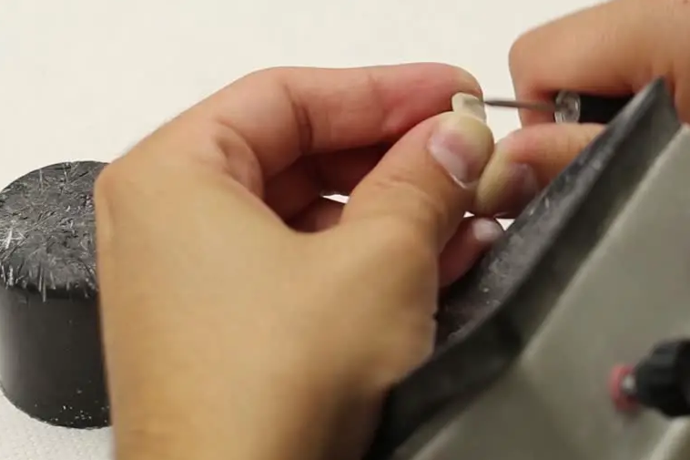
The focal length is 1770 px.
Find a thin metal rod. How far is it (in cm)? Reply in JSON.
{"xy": [522, 105], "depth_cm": 54.4}
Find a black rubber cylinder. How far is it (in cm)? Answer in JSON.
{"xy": [45, 294], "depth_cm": 49.6}
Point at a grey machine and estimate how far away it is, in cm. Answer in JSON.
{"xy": [624, 361], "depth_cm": 39.5}
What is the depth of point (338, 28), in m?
0.654
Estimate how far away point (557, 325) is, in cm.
38.7
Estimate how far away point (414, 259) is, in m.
0.417
